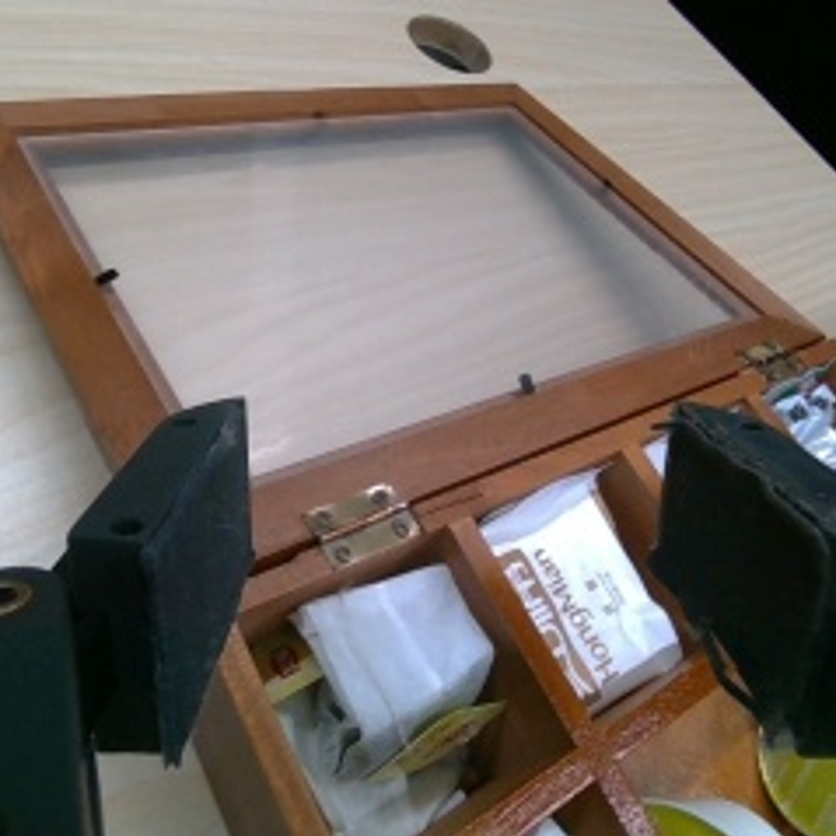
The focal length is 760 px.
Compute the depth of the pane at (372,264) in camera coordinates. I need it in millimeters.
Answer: 296 millimeters
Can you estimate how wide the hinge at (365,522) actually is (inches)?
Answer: 0.6 inches
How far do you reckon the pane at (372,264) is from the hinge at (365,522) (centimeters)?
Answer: 14.8 centimeters
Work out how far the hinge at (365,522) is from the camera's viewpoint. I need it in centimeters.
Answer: 17.5 centimeters
